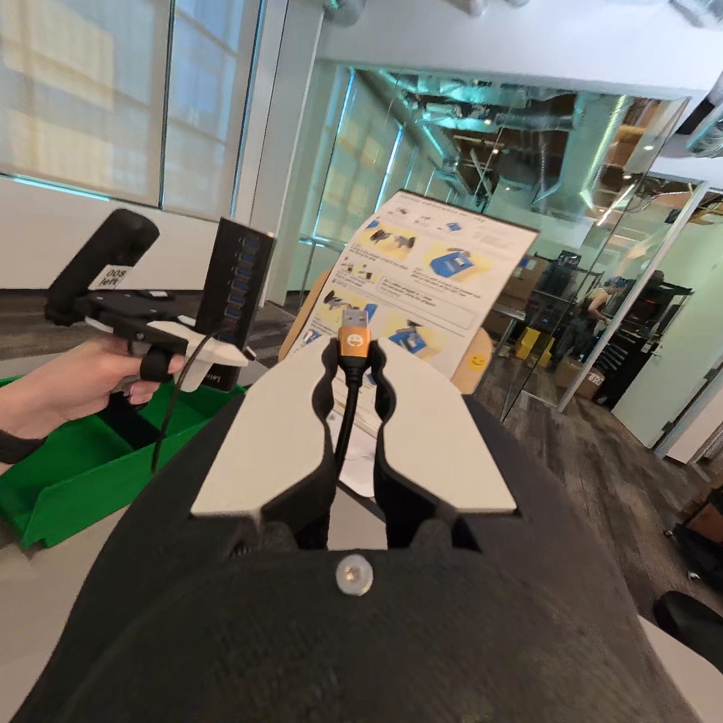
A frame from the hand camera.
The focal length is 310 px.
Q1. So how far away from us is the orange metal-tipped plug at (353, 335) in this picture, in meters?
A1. around 0.139 meters

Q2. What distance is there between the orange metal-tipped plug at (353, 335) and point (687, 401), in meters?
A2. around 4.450 meters

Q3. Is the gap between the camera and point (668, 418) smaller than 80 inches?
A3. no

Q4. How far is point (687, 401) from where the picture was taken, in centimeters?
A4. around 314.6 centimeters

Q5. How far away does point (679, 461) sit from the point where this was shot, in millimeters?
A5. around 3294 millimeters

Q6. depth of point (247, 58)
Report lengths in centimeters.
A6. around 272.3 centimeters

